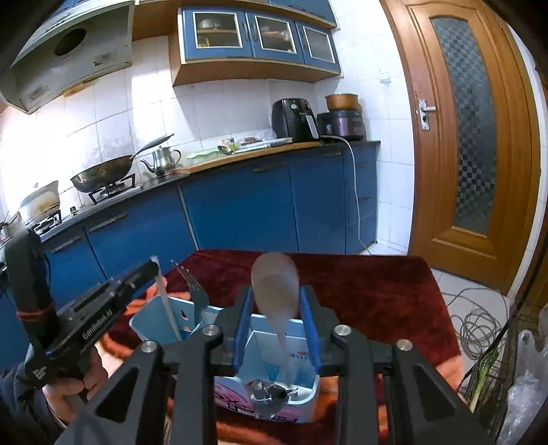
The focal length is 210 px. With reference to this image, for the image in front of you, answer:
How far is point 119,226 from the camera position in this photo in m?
0.56

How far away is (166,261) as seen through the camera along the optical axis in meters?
0.70

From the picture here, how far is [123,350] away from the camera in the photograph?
0.813 feet

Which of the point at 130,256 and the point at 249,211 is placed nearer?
the point at 130,256

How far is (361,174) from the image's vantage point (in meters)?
1.19

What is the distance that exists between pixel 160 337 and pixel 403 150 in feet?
4.77

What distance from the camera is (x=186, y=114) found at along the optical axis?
0.98 meters

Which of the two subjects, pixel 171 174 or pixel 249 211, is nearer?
pixel 249 211

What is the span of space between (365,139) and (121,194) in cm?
144.1

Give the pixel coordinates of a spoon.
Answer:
[274, 284]

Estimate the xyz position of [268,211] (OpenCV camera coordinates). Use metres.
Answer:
(-0.025, -0.110, 0.890)

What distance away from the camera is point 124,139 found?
2.722 feet

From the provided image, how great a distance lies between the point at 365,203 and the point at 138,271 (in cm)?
137.4

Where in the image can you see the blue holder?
(301, 342)

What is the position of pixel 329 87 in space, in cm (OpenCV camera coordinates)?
(42.4, -115.8, 127.7)

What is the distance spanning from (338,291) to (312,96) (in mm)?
1632

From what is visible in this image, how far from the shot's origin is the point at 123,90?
2.349ft

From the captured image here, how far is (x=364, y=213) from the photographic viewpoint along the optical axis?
1.33 metres
